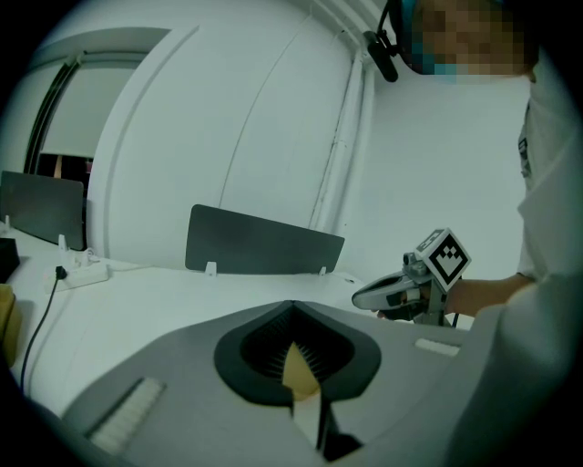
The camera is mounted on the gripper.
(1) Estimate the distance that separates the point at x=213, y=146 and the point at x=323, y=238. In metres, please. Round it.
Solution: 0.67
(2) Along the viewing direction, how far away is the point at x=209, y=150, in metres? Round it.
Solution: 0.45
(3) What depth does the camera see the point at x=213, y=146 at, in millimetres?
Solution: 453
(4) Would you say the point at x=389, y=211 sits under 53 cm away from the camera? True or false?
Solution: False.
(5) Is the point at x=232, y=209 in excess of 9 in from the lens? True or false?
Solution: True.
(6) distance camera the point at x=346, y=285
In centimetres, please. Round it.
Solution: 74
